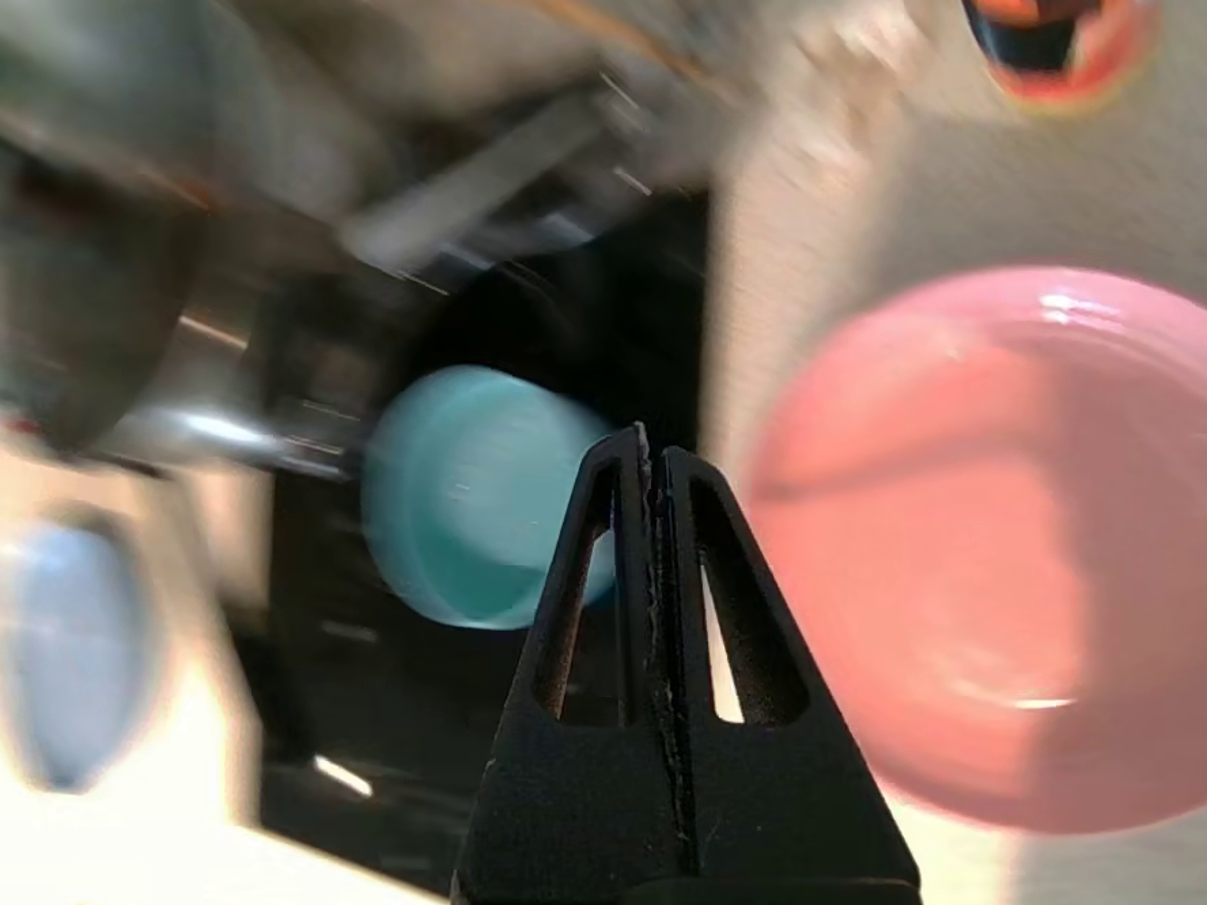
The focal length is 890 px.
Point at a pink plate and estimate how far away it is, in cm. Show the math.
Position in the image: (1060, 518)
Endpoints: (946, 280), (1204, 803)
Span in pixels = √((1204 − 946)² + (803 − 280)²) = 583 px
Physical span ≈ 19.2 cm
Distance = focal length × physical span / span in pixels = 890 × 19.2 / 583 = 29.3 cm
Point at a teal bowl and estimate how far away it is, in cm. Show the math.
Position in the image: (480, 443)
Endpoints: (418, 611), (513, 376)
Span in pixels = √((513 − 418)² + (611 − 376)²) = 253 px
Physical span ≈ 11.9 cm
Distance = focal length × physical span / span in pixels = 890 × 11.9 / 253 = 41.9 cm
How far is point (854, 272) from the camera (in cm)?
35.2
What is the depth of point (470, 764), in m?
0.441
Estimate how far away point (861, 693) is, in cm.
33.5
